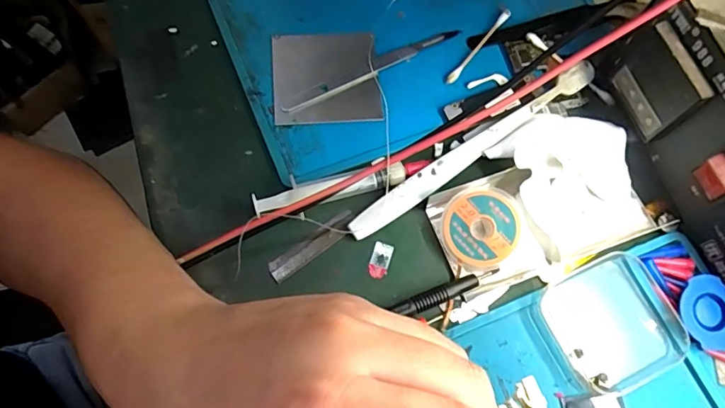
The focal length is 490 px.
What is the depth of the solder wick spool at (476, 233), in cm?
27.5
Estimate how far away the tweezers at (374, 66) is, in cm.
31.3
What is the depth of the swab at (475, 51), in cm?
32.4
